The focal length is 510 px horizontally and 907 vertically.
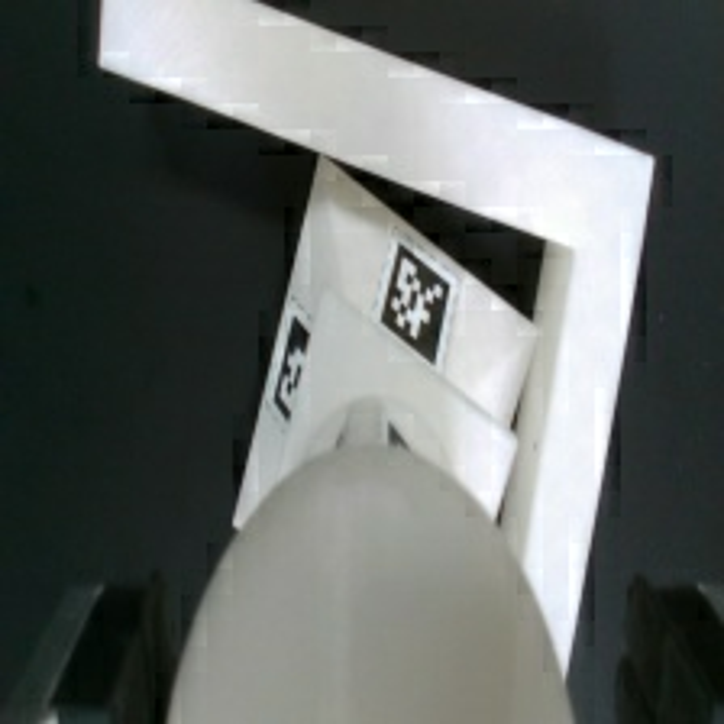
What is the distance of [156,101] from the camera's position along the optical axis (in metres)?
0.186

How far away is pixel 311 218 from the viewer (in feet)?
0.571

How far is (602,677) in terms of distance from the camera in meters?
0.202

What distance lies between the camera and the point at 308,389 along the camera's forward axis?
13.0 cm

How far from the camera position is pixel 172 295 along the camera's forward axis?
19.3 centimetres

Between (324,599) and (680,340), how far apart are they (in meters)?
0.171

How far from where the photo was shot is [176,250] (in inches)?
7.54

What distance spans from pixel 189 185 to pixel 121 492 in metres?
0.074

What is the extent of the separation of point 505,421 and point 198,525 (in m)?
0.120

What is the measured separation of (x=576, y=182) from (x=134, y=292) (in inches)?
6.19

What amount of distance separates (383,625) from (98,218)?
169mm

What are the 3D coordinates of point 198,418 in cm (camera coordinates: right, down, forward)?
(-6.5, 1.4, 19.8)

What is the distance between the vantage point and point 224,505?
20.1 cm

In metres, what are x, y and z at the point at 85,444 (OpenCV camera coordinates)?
(-0.110, 0.019, 0.201)

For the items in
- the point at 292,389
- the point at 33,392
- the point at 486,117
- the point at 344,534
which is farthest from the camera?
the point at 33,392

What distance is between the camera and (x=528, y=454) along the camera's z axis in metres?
0.169

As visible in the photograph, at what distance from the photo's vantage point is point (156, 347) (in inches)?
7.71

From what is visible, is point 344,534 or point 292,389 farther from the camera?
point 292,389

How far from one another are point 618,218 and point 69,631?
0.152 metres

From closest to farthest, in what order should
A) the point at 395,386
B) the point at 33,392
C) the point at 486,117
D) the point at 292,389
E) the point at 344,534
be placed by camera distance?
the point at 344,534
the point at 395,386
the point at 486,117
the point at 292,389
the point at 33,392

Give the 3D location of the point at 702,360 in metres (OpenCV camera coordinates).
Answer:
(0.123, 0.001, 0.187)

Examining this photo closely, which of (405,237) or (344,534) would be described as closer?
(344,534)
